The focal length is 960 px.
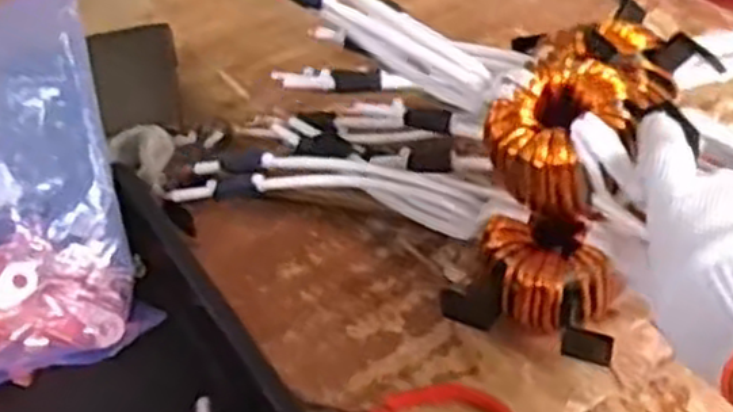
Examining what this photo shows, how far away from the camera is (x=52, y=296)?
565mm

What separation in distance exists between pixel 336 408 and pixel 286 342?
6.0 centimetres

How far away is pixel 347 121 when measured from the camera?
0.744 meters

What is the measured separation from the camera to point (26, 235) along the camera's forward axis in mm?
555

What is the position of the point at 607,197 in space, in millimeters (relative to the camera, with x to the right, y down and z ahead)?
(131, -5, 516)

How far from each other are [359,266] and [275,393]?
14.0 cm

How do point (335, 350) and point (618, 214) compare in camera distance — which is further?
point (335, 350)

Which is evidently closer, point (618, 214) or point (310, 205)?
point (618, 214)

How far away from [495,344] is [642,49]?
7.93 inches

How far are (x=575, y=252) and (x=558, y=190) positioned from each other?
0.048 m

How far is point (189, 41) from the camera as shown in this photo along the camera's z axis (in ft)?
2.885

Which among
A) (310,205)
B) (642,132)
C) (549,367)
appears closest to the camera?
(642,132)

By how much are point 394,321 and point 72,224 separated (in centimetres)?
20.1

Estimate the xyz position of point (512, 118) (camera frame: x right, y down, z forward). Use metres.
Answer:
(0.081, -0.048, 0.526)

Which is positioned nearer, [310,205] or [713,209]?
[713,209]

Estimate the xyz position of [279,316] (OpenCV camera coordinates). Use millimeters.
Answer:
(-54, 69, 604)

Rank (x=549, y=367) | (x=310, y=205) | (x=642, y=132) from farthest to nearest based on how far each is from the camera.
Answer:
(x=310, y=205)
(x=549, y=367)
(x=642, y=132)

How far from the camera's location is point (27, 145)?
1.897 ft

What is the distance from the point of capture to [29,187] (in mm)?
576

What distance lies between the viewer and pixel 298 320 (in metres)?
0.600

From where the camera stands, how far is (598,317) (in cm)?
57.5

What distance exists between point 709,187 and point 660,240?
36mm

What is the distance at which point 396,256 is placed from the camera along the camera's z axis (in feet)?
2.108
